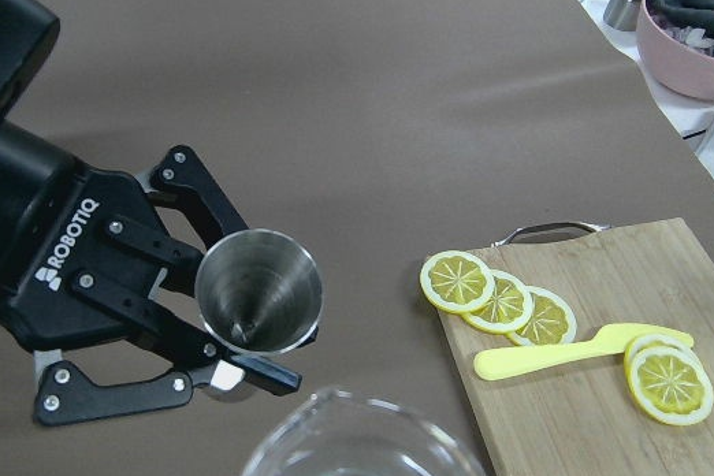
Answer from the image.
To grasp the jigger at pixel (257, 281), what opening width is needed (centimeters)? Reply in plain English.
=> Just about 4.9 cm.
